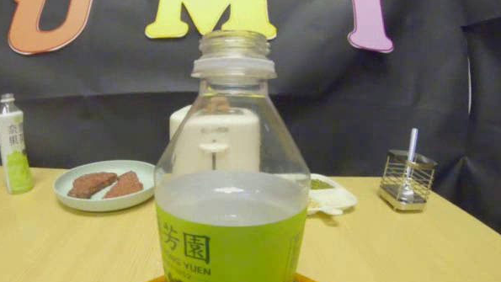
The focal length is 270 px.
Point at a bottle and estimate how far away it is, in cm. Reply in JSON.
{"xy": [230, 173], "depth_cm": 9.2}
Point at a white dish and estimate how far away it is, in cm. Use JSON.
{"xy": [335, 199], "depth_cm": 41.3}
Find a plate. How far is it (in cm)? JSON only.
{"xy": [95, 203], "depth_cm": 35.6}
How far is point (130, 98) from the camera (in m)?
0.607
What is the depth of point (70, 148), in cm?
62.2
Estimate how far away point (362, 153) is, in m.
0.702
